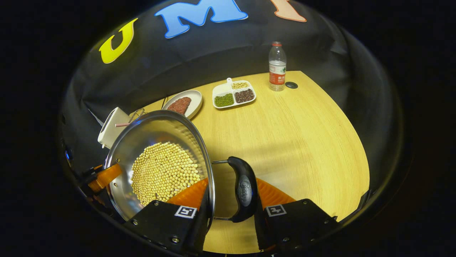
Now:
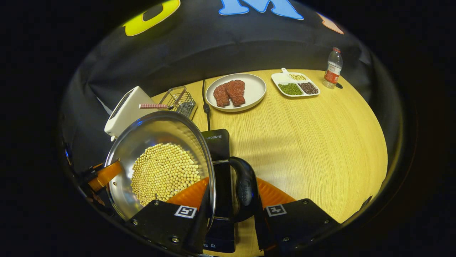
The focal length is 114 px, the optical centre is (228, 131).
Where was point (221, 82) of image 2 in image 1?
[173, 100]
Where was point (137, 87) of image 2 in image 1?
[117, 108]
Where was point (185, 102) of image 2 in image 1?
hidden
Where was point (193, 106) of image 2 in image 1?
hidden
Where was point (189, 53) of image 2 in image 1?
[150, 77]
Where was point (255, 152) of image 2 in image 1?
hidden
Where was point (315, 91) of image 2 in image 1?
[250, 98]
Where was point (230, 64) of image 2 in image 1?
[183, 82]
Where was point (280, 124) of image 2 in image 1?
[203, 134]
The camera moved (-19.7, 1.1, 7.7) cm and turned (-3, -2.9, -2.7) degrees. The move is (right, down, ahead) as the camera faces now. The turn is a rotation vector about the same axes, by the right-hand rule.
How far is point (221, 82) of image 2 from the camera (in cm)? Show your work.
In image 1: (173, 100)
Lens distortion: too large to triangulate
Depth ≈ 40.8 cm
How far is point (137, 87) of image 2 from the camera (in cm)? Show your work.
In image 1: (117, 108)
Lens distortion: too large to triangulate
Depth ≈ 28.5 cm
